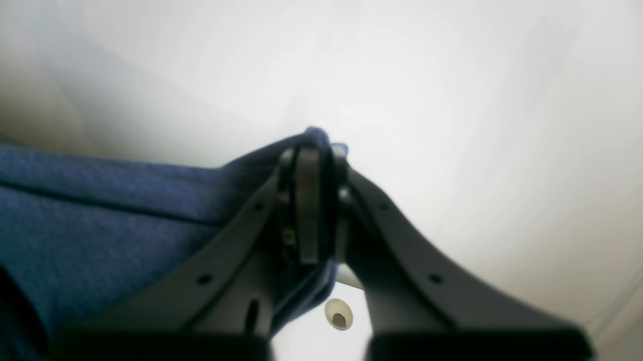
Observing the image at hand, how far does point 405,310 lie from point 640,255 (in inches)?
32.16

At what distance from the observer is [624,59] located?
16.53 inches

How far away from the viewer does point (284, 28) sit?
0.422 metres

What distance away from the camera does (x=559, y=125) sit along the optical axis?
1.513ft

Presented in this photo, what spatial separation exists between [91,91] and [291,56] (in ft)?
1.225

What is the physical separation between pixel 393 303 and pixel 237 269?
3.9 centimetres

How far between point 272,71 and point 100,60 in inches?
11.51

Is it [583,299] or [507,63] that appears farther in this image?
[583,299]

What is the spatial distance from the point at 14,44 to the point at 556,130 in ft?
3.061

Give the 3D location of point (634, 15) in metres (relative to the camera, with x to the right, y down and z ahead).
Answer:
(0.464, -0.245, 0.395)

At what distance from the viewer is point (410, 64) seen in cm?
43.6

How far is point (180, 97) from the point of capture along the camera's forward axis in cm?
48.2

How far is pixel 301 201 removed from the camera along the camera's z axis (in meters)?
0.092

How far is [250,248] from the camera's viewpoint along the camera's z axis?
69 millimetres

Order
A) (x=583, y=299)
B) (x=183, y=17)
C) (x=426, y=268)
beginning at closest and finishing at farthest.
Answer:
(x=426, y=268) < (x=183, y=17) < (x=583, y=299)

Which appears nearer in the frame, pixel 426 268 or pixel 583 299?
pixel 426 268

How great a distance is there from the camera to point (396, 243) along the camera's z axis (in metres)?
0.068

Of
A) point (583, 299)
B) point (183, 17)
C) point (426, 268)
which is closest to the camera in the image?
point (426, 268)

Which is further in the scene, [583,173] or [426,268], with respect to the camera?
[583,173]

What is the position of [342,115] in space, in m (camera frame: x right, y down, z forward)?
(0.037, -0.114, 0.479)

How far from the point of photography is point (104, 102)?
0.501 metres

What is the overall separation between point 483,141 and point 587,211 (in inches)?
10.34

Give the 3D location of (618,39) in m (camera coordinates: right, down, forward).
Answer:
(0.453, -0.216, 0.409)
